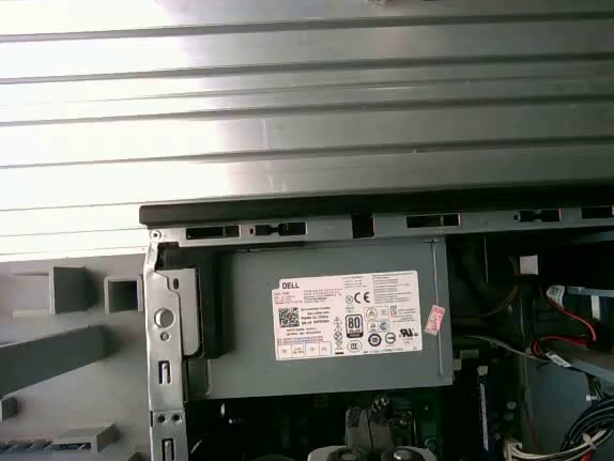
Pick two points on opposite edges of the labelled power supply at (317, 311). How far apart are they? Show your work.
Real size ≈ 7.6 cm
Edge pixels: (314, 247), (322, 391)
Apparent size = sqrt((322 - 314)^2 + (391 - 247)^2) = 144 px
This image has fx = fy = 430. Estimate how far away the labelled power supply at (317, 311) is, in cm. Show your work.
Depth = focal length * real size / apparent size = 430 * 7.6 / 144 = 22.7 cm
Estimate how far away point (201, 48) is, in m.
0.384
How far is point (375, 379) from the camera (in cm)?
22.2
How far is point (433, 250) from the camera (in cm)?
22.5
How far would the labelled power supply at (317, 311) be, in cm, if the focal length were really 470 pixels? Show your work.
Depth = focal length * real size / apparent size = 470 * 7.6 / 144 = 24.8 cm
